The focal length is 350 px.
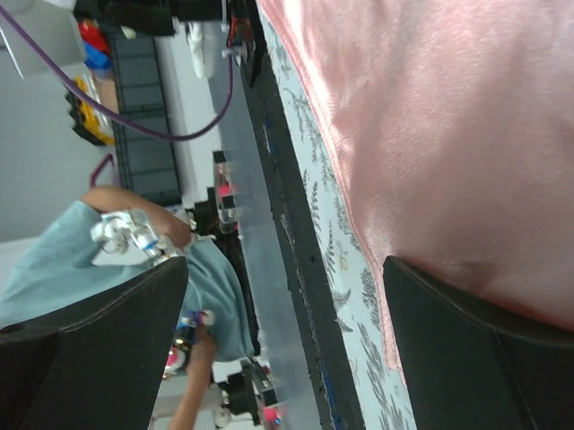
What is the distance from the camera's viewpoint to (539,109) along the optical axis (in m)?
0.075

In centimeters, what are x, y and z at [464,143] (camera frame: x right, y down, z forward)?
(4.9, -2.1, 9.8)

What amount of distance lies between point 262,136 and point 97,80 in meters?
2.479

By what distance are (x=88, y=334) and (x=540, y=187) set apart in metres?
0.105

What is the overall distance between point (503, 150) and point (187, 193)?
90.78 inches

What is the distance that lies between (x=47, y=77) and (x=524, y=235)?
308.0 cm

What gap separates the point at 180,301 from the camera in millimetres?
140

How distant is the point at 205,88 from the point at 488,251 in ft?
8.399

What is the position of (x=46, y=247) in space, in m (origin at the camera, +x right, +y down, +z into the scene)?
(-0.664, 0.079, 0.960)

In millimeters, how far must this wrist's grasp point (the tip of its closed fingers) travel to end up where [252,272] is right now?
538

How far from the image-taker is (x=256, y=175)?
44.7 cm

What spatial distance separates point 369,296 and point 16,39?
105.1 cm

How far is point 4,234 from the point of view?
7.301 feet

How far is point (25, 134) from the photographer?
2340mm

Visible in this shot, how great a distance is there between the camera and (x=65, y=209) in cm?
229.6

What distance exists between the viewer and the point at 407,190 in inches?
5.07

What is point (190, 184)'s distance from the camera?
7.504ft

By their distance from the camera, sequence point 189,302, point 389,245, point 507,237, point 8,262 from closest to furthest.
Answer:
point 507,237 → point 389,245 → point 189,302 → point 8,262

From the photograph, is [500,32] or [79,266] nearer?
[500,32]

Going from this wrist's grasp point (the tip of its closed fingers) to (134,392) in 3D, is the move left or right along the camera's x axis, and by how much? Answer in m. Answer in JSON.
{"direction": "left", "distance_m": 0.042}

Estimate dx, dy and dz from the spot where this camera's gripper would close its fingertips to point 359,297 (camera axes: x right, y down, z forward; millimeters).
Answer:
(42, 25, 48)

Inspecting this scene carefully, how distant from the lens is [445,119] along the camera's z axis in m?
0.103

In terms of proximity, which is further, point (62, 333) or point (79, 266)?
point (79, 266)

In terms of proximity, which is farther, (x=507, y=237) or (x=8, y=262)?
(x=8, y=262)

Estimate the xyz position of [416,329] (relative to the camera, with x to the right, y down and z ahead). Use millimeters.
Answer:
(41, 35, 111)

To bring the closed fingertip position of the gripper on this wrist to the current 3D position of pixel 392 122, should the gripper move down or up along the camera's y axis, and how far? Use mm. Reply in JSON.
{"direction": "up", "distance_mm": 55}

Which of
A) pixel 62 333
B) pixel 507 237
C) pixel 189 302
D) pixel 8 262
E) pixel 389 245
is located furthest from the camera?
pixel 8 262
